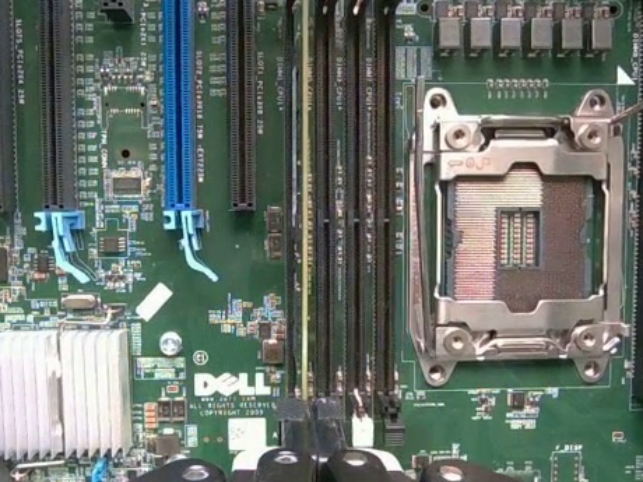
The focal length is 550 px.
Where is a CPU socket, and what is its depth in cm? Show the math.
Location: (517, 196)
Edges: (514, 115), (518, 359)
Size in the image = sqrt((518 - 514)**2 + (359 - 115)**2) = 244 px
Physical size ~ 8.4 cm
Depth = focal length * physical size / size in the image = 550 * 8.4 / 244 = 18.9 cm
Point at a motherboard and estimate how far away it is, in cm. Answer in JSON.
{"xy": [305, 151], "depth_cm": 17.8}
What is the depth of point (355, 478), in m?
0.103
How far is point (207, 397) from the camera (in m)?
0.194
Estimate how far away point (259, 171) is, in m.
0.190
